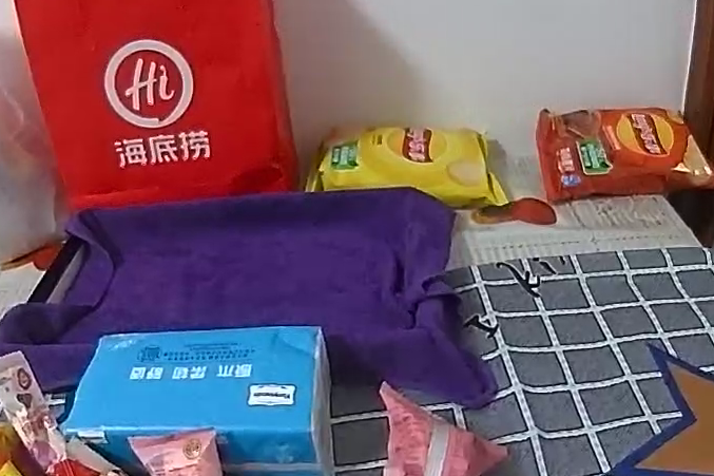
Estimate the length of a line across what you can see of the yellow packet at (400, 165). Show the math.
Physical size ≈ 16.9 cm
Opposite edges: (315, 163), (490, 169)
Size in the image = sqrt((490 - 315)^2 + (169 - 163)^2) = 175 px
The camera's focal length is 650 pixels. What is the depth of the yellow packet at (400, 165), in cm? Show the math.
Distance from the camera = focal length * physical size / size in the image = 650 * 16.9 / 175 = 62.8 cm
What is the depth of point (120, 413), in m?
0.343
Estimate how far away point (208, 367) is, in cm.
36.8
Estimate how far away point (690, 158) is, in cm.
63.6
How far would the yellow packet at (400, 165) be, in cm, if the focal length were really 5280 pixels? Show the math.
Distance from the camera = focal length * physical size / size in the image = 5280 * 16.9 / 175 = 509.9 cm
